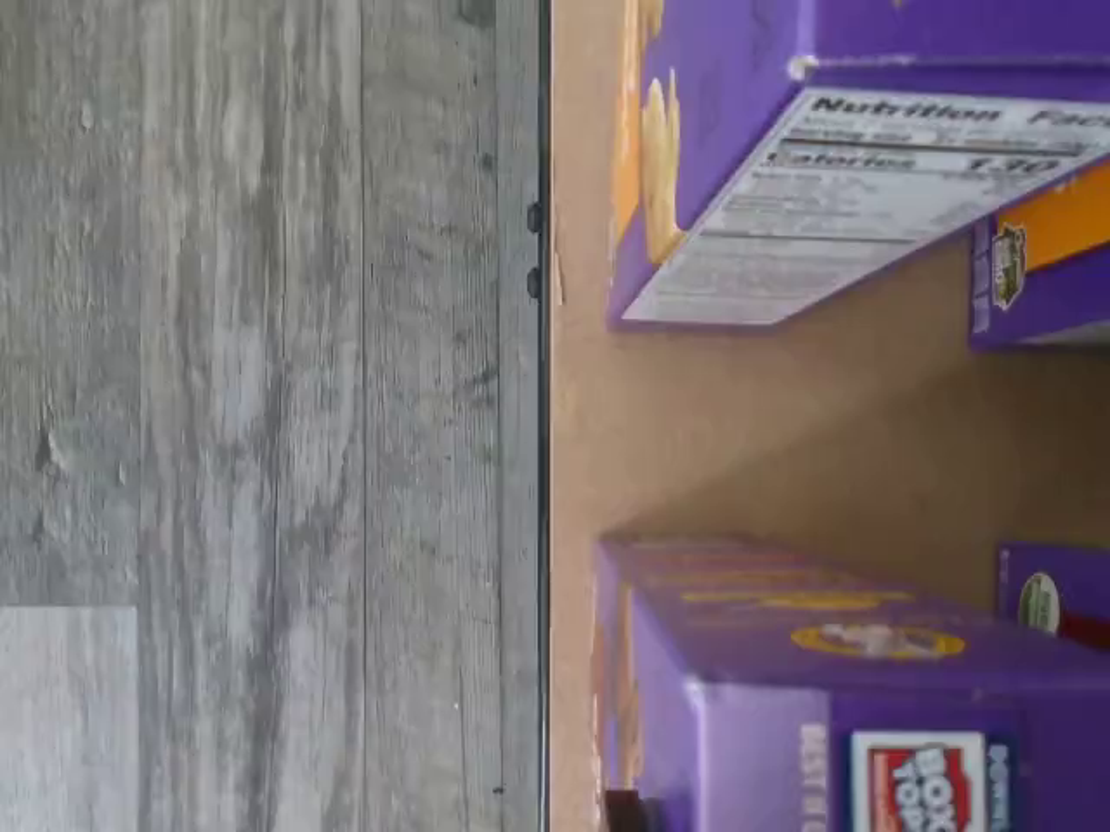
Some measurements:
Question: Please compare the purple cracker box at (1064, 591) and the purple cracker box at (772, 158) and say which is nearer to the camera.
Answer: The purple cracker box at (772, 158).

